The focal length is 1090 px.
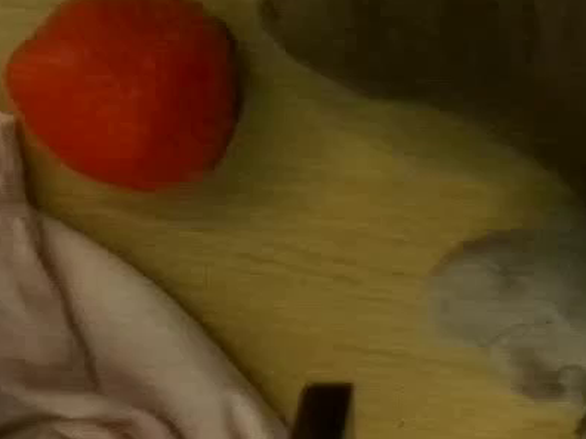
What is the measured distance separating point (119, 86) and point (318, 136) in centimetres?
5.7

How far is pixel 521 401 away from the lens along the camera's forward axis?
0.27 meters

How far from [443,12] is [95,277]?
0.12 meters

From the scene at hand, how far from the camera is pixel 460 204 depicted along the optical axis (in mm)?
260

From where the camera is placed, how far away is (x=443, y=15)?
21.6cm

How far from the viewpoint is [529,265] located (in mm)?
212

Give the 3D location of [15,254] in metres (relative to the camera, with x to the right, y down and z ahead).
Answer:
(-0.064, 0.009, 0.267)

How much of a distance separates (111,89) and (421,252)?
8.4 cm

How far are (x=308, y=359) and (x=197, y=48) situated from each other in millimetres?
87

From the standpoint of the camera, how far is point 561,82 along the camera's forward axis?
0.21 m

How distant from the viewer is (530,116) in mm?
217

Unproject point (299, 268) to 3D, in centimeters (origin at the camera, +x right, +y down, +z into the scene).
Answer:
(0.2, 1.2, 27.6)

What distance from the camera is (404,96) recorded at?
23.0 centimetres

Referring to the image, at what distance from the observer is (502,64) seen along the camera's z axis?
214 mm

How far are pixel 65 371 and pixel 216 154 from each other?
6.4 centimetres

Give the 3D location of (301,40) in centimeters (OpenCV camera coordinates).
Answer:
(0.2, -3.8, 23.4)

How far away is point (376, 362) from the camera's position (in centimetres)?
27.6
